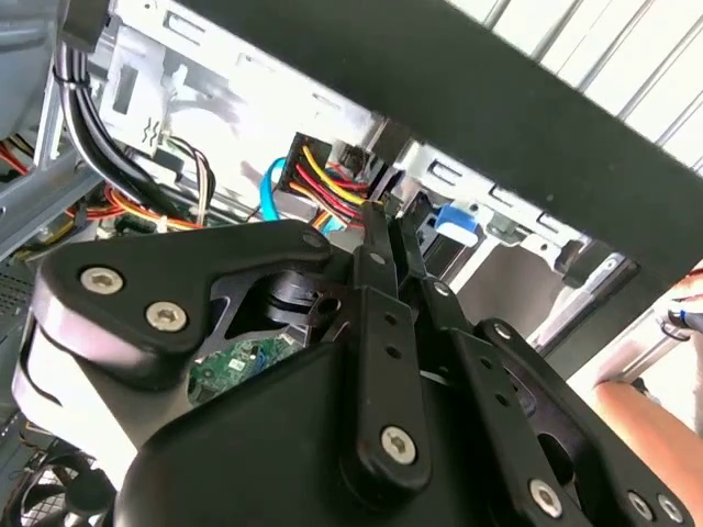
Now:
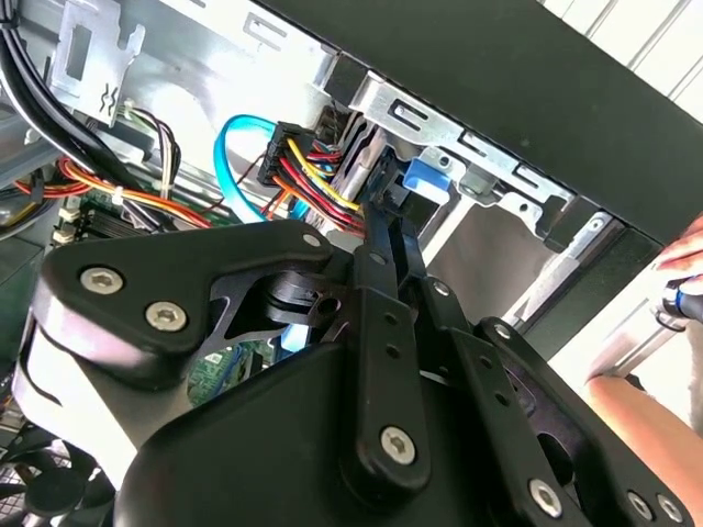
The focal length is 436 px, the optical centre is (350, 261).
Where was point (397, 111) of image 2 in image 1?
[435, 170]
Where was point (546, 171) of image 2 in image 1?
[566, 220]
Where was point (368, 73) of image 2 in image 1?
[410, 137]
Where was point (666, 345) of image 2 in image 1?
[671, 352]
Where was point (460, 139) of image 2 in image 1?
[490, 193]
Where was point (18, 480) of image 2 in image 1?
[55, 480]
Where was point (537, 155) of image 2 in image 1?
[560, 208]
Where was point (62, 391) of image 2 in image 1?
on the gripper
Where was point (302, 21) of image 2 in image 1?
[356, 97]
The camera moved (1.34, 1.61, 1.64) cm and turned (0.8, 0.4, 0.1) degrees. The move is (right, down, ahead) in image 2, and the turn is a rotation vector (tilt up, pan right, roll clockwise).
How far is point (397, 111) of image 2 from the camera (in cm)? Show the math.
In image 1: (435, 170)
Lens distortion: small
Without the rotation = (435, 170) rotated by (-0.8, -0.4, -0.1) degrees = (431, 176)
Shift in y = 176 - 111 = 65 px
Pixels from centre = 176 - 261 = -85 px
Depth = (focal length · move down - pixels from centre · move ahead) / shift = (436 · 1.61 - (-85) · 1.64) / 65 = (701.96 - (-139.4)) / 65 = 841.36 / 65 = 12.9 cm
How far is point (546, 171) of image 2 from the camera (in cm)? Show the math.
In image 1: (566, 220)
Lens distortion: small
Without the rotation = (566, 220) rotated by (-0.8, -0.4, -0.1) degrees = (562, 226)
Shift in y = 226 - 171 = 55 px
Pixels from centre = 226 - 261 = -35 px
Depth = (focal length · move down - pixels from centre · move ahead) / shift = (436 · 1.61 - (-35) · 1.64) / 55 = (701.96 - (-57.4)) / 55 = 759.36 / 55 = 13.8 cm
